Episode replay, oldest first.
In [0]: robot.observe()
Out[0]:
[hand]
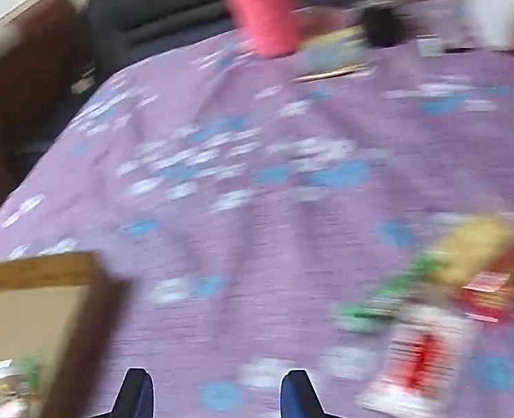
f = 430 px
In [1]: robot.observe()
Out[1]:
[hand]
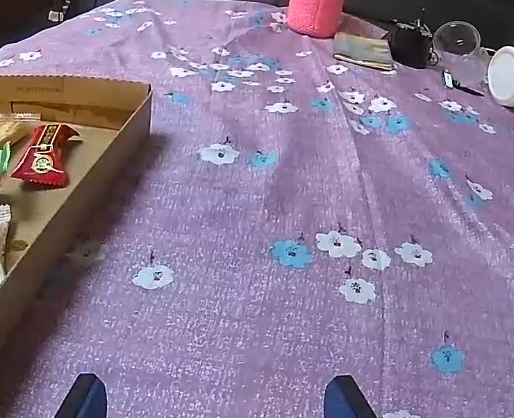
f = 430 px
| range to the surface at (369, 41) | 23 inches. |
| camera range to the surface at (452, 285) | 9 inches. |
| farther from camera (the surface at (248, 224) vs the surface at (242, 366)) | The surface at (248, 224). |
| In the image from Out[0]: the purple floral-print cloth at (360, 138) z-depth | 14 inches. |
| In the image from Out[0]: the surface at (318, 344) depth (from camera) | 10 inches. |
